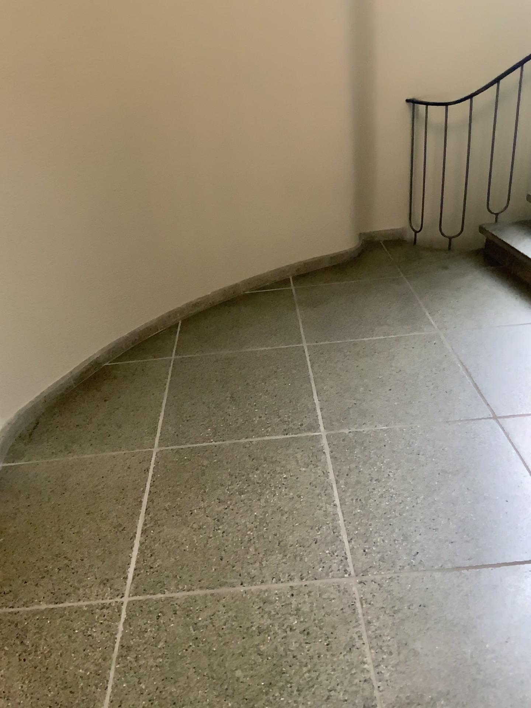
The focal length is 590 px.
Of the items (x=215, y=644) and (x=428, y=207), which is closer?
(x=215, y=644)

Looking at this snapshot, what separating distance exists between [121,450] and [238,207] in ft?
5.47

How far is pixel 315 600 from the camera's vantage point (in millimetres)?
1668

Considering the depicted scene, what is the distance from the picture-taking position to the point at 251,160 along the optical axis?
3.34 metres

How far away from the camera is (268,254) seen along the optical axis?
3650 millimetres

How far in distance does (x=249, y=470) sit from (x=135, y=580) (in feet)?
1.90

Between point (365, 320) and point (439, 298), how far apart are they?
0.49 metres

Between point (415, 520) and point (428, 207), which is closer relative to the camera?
point (415, 520)

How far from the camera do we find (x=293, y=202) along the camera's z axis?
11.8ft

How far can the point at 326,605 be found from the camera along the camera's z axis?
165 centimetres

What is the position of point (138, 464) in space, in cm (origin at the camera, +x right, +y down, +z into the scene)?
(-49, 46, 227)

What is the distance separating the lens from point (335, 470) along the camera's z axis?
2141 mm

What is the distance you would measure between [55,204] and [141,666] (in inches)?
73.6

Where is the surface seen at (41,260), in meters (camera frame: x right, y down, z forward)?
(-0.96, -0.37, 2.54)

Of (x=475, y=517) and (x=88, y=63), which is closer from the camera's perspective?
(x=475, y=517)

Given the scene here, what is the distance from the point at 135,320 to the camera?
3135 mm

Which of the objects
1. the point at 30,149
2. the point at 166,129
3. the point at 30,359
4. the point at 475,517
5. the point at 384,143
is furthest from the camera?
the point at 384,143

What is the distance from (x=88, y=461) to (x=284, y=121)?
2.17 meters

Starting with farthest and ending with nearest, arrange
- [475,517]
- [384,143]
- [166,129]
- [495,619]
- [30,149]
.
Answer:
1. [384,143]
2. [166,129]
3. [30,149]
4. [475,517]
5. [495,619]

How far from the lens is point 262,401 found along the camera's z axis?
257 cm

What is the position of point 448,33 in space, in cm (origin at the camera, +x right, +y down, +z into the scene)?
(112, -190, 357)

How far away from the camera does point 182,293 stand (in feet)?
11.0

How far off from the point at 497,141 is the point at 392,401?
2.32m
